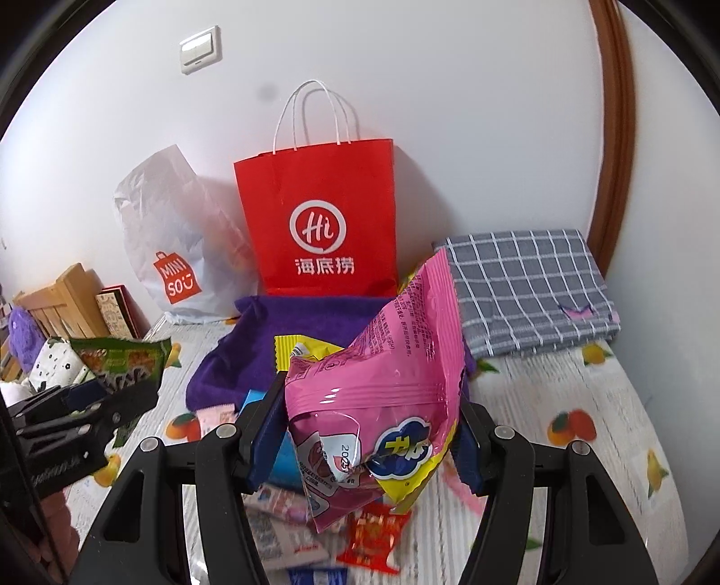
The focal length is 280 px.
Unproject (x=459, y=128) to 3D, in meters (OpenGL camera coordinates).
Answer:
(0.157, 0.298, -0.376)

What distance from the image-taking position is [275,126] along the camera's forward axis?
0.380m

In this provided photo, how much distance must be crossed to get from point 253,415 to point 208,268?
15.36 inches

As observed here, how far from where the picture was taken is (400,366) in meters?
0.085

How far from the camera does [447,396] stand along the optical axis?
0.085 metres

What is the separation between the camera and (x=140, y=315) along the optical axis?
664 millimetres

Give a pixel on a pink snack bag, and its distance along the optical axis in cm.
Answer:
(383, 383), 8.2 cm

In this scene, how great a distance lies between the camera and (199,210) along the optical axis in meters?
0.361

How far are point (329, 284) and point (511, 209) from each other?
0.368 meters

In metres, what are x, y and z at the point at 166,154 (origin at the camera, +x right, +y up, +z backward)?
(-0.305, 0.232, -0.293)

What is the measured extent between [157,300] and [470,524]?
0.602 metres

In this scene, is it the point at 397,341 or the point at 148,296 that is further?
the point at 148,296

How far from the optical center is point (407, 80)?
33.0 cm

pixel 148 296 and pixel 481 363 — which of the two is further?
pixel 148 296

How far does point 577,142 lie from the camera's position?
348 millimetres

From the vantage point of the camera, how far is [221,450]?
63 millimetres

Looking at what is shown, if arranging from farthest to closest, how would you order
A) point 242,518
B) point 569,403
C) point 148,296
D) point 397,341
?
point 148,296
point 569,403
point 397,341
point 242,518

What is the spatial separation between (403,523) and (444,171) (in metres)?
0.498
